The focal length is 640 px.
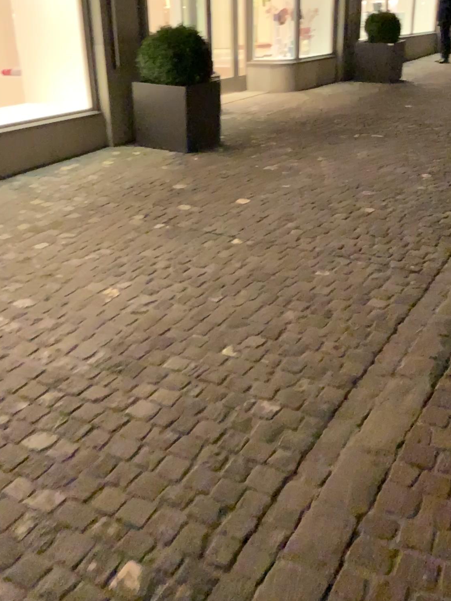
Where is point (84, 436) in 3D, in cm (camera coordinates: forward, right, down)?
(215, -47, 45)

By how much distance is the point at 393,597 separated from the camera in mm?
1565

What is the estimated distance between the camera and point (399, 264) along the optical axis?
349 centimetres

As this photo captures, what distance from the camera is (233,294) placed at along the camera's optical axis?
3153mm

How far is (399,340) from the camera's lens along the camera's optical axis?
273cm

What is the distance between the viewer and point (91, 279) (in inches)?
131

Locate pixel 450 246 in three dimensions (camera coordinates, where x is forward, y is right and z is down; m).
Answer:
(3.73, 1.30, -0.31)

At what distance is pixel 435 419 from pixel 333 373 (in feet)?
1.44

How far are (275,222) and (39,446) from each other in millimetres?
2429

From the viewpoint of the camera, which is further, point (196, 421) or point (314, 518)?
point (196, 421)

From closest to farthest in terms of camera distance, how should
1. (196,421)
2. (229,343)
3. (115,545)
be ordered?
(115,545), (196,421), (229,343)

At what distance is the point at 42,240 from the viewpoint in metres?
3.86

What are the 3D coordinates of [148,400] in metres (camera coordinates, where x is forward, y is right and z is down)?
(2.35, -0.28, 0.36)

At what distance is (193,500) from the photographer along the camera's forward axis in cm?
189

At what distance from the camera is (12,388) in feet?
7.93

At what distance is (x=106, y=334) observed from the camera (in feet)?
9.18

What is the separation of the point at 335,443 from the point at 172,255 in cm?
179

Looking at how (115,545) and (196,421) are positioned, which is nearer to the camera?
(115,545)

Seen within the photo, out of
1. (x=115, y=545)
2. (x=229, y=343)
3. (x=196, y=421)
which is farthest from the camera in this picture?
(x=229, y=343)

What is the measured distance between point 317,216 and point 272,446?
2395mm

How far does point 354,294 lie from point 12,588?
2060 mm

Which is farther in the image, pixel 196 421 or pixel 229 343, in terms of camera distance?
pixel 229 343

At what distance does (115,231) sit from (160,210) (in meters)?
0.49
